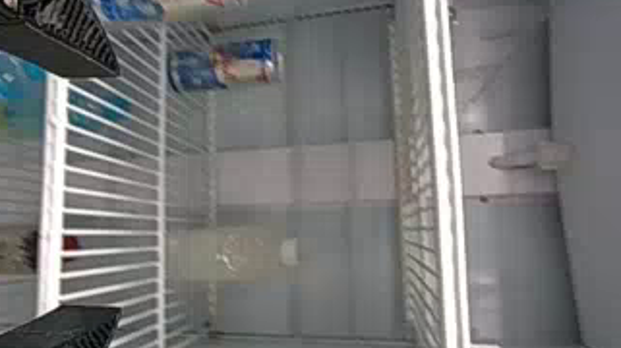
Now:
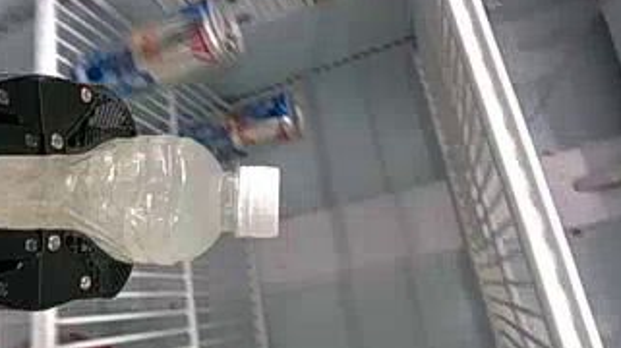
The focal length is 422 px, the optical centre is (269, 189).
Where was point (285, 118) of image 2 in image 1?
[268, 63]
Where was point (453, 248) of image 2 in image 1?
[387, 198]
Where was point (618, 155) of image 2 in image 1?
[527, 146]
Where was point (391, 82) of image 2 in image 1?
[365, 42]
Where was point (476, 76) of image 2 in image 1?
[430, 74]
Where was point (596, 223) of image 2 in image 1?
[499, 195]
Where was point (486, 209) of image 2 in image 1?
[417, 172]
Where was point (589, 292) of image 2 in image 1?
[481, 247]
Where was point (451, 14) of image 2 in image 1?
[424, 20]
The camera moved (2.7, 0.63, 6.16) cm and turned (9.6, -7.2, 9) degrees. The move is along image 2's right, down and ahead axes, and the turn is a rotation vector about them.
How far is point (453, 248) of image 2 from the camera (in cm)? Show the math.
Match in image 1: (387, 198)
Lens distortion: small
With the camera's turn undone = (387, 198) rotated by (-9.6, 7.2, -9) degrees = (454, 247)
Parallax in x = 454 − 453 = 1 px, too small to triangulate
Depth by eye ≈ 48.6 cm
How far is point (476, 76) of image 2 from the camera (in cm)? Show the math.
Match in image 1: (430, 74)
Lens distortion: small
With the camera's turn undone = (430, 74) rotated by (-9.6, 7.2, -9) degrees = (471, 115)
Parallax in y = 115 − 76 = 39 px
Pixels from centre = 115 − 189 = -74 px
Depth = (focal length × move down − pixels from centre × move ahead) / parallax = (422 × 0.63 − (-74) × 6.16) / 39 = (265.86 − (-455.84)) / 39 = 721.7 / 39 = 18.5 cm
